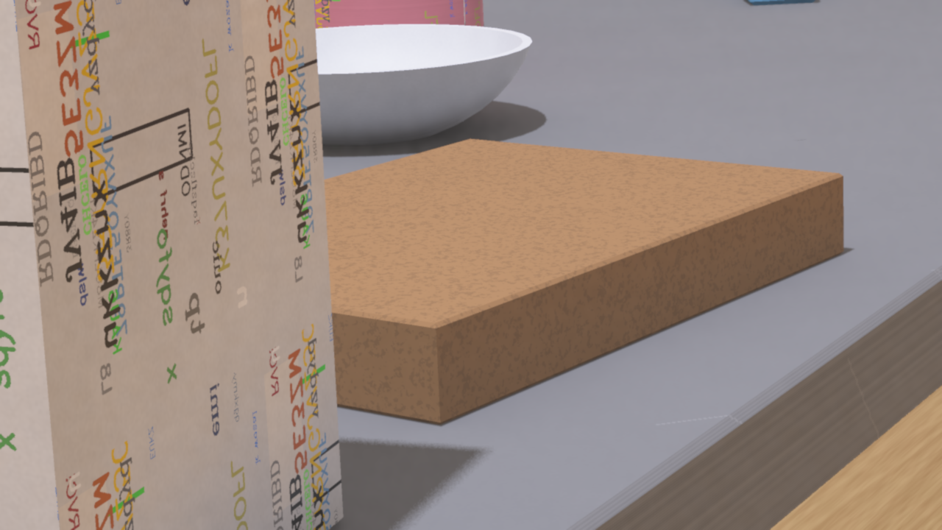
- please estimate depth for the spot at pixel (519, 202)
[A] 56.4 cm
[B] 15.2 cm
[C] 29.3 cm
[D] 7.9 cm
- [A]
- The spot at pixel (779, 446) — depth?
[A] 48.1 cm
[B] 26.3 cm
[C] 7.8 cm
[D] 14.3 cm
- [A]
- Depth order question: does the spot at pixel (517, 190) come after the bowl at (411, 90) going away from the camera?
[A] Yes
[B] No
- [B]
